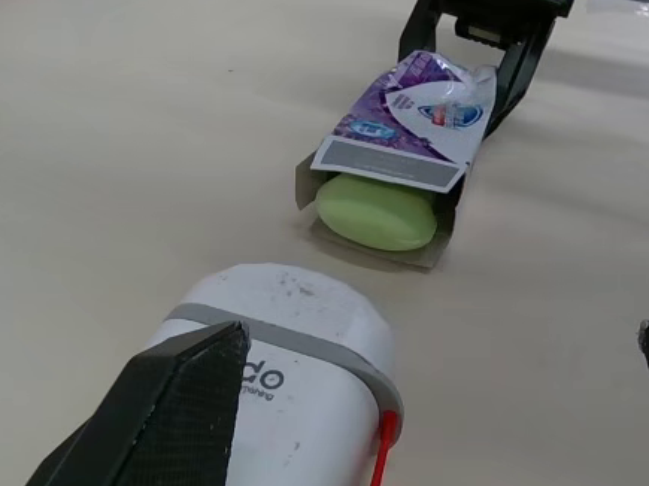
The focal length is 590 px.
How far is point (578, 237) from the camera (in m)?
0.27
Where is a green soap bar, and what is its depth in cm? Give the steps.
Pixel: (378, 216)
Opposite edges: (313, 201), (436, 228)
Size in pixels = sqrt((436 - 313)^2 + (228 - 201)^2) = 126 px
Actual size ≈ 5.3 cm
Distance from the camera = focal length * actual size / size in pixels = 590 * 5.3 / 126 = 24.8 cm
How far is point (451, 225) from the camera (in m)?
0.26
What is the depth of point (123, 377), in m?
0.07
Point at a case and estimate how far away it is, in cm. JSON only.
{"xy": [269, 428], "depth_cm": 13.4}
